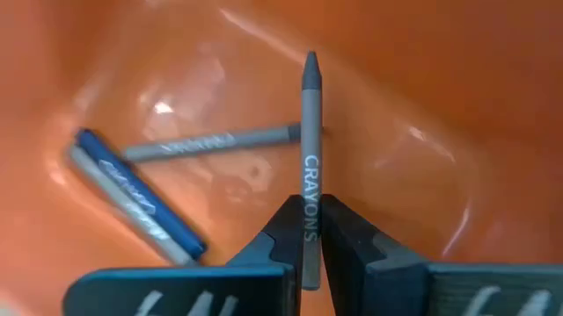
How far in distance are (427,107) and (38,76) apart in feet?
0.521

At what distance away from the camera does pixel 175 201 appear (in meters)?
0.133

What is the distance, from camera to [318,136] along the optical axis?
9.6 cm

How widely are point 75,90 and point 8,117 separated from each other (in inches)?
1.03

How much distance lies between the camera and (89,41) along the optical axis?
0.122 metres

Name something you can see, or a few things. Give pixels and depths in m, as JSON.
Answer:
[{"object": "blue crayon", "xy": [136, 190], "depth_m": 0.128}, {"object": "grey crayon", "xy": [310, 150], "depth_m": 0.096}]

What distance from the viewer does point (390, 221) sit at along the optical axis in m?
0.126

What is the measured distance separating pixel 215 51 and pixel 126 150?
0.063 m

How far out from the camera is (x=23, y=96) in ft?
0.370

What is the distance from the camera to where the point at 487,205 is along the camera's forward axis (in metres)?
0.122

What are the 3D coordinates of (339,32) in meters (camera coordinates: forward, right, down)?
(0.117, 0.022, -0.052)

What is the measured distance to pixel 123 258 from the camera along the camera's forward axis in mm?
127

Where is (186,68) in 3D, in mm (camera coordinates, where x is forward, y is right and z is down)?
(129, -45, -41)

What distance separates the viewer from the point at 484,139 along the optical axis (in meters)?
0.116

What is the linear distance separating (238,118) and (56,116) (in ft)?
0.272

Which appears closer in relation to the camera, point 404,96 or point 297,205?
point 297,205

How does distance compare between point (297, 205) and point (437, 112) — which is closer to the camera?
point (297, 205)
